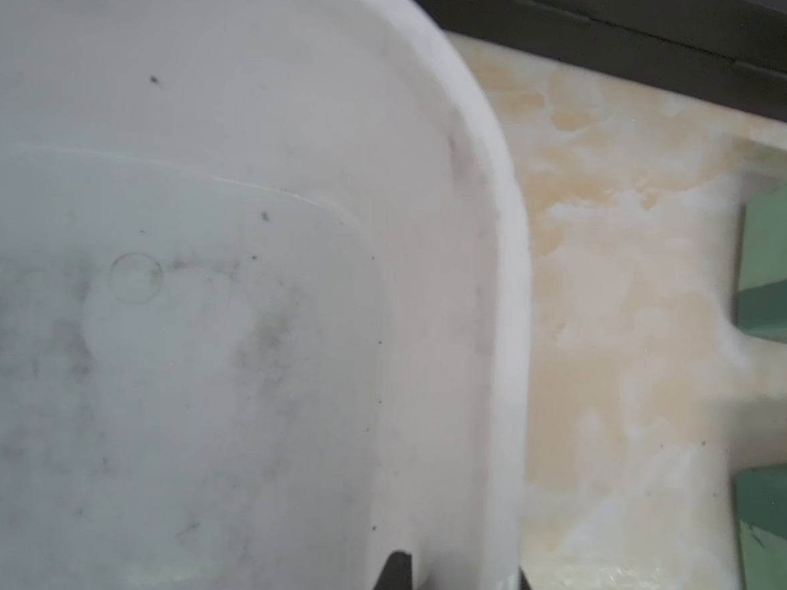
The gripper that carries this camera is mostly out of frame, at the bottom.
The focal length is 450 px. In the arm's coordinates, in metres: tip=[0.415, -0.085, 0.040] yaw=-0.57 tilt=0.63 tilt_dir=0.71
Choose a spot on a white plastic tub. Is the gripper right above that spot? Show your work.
White plastic tub: at (172, 236)
Going straight down, the gripper lands at: (457, 580)
Gap right in the picture ≈ -0.070 m
Gap up in the picture ≈ 0.074 m
Picture right, in the arm's axes = (cos(yaw), sin(yaw)) = (cos(-0.57), sin(-0.57)) = (0.842, -0.540)
Picture up, in the arm's axes = (-sin(yaw), cos(yaw)) = (0.540, 0.842)
Move = gap right × picture right + gap up × picture up = -0.070 × (0.842, -0.540) + 0.074 × (0.540, 0.842) = (-0.019, 0.100) m
New position = tip + move = (0.415, -0.085) + (-0.019, 0.100) = (0.396, 0.015) m
Distance to move = √((-0.019)² + 0.100²) = 0.102 m
Lined up (within 0.02 m)? 0.102 ≥ 0.02, so no
